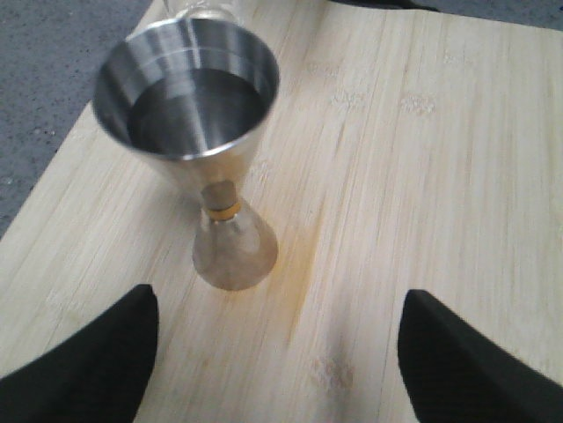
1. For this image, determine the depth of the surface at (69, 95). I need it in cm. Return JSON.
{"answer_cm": 28.3}
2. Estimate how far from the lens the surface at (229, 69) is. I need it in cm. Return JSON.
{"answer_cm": 13.5}
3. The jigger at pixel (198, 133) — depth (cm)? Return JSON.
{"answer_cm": 12.9}
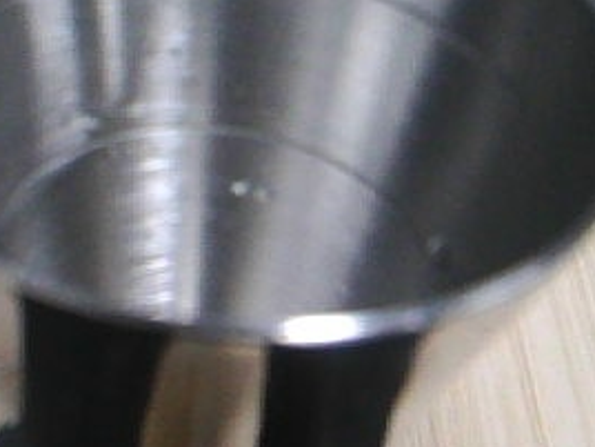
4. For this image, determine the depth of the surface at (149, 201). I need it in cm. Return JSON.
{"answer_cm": 9.8}
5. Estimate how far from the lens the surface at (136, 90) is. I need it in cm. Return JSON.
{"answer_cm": 9.0}
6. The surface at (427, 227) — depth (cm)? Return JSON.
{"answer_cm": 8.9}
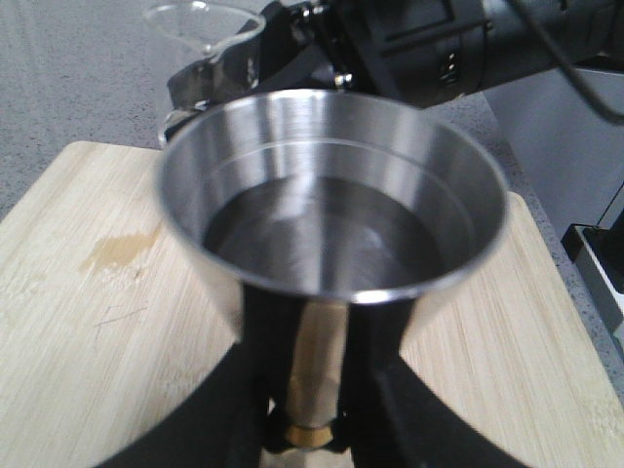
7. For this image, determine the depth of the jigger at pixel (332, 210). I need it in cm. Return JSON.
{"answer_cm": 9.2}
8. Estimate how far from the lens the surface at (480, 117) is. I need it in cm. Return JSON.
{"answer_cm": 41.8}
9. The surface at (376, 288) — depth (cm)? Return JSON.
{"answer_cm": 9.3}
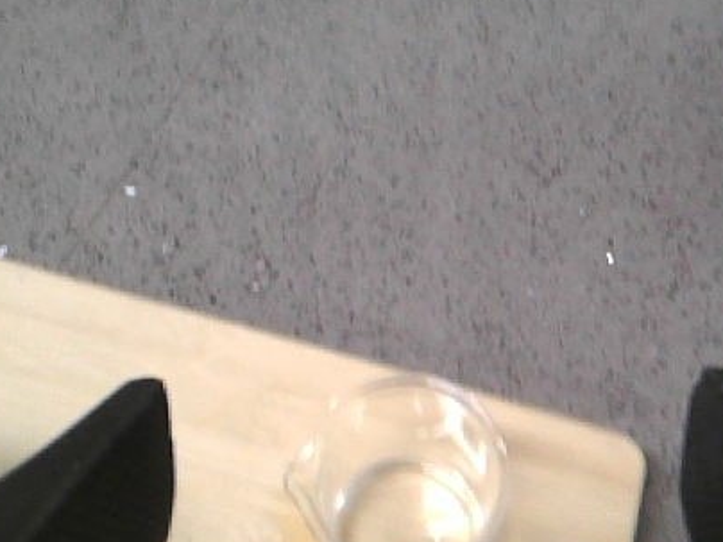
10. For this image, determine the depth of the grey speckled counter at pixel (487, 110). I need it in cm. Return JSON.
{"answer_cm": 36.8}
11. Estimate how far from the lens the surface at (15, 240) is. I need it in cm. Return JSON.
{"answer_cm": 34.1}
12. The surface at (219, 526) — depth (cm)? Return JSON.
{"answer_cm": 26.0}
